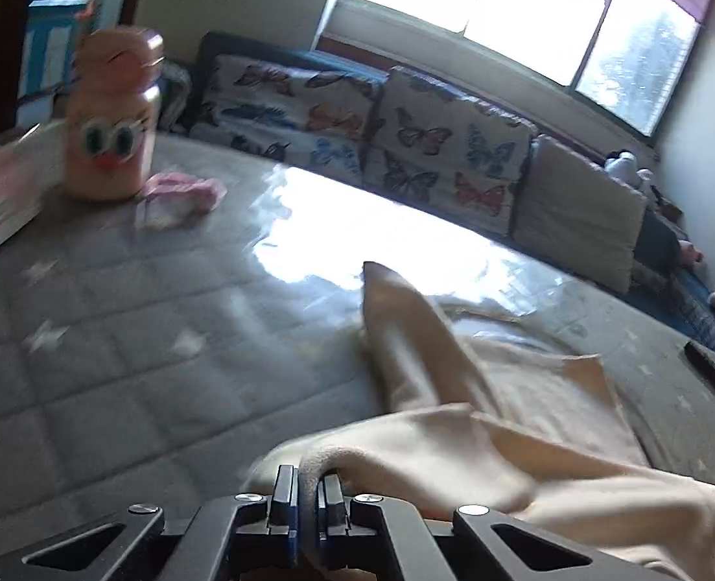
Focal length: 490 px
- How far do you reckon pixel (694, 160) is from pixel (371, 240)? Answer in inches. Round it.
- Best guess: 107 in.
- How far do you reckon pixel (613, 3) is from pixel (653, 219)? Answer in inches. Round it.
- Best guess: 57 in.
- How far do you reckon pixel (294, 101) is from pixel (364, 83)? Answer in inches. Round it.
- Best guess: 11 in.
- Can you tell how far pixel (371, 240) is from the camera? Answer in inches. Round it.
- Depth: 20 in.
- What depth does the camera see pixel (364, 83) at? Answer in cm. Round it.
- Close to 170 cm.
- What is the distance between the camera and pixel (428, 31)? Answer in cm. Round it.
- 230 cm from the camera.
